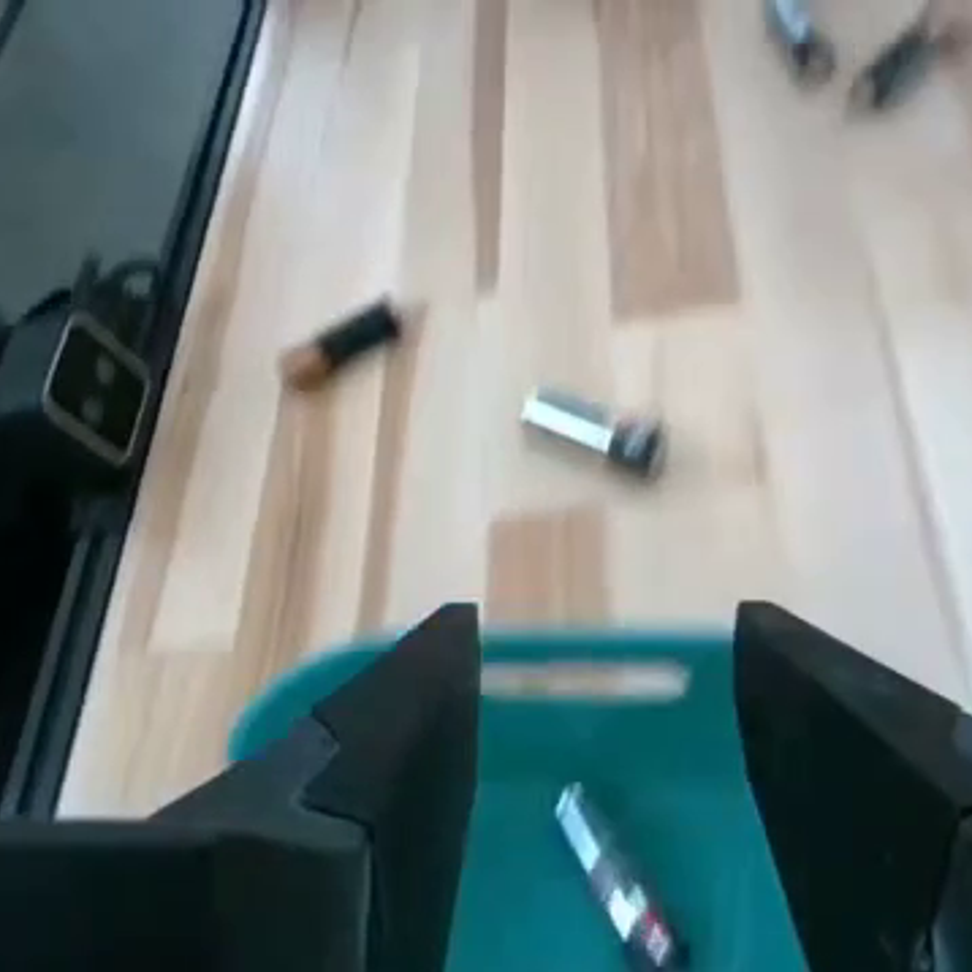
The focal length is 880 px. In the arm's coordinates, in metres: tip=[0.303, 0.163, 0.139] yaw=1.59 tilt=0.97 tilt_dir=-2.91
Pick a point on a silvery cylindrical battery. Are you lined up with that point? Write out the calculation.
Silvery cylindrical battery: pixel (628, 438)
Spot straight below the gripper: (717, 857)
Gap right in the picture ≈ -0.012 m
Gap up in the picture ≈ 0.124 m
Picture right, in the arm's axes = (cos(yaw), sin(yaw)) = (cos(1.59), sin(1.59)) = (-0.019, 1.000)
Picture up, in the arm's axes = (-sin(yaw), cos(yaw)) = (-1.000, -0.019)
Move = gap right × picture right + gap up × picture up = -0.012 × (-0.019, 1.000) + 0.124 × (-1.000, -0.019) = (-0.124, -0.014) m
New position = tip + move = (0.303, 0.163) + (-0.124, -0.014) = (0.179, 0.149) m
Length of the move = √((-0.124)² + (-0.014)²) = 0.125 m
Lined up (within 0.02 m)? 0.125 ≥ 0.02, so no
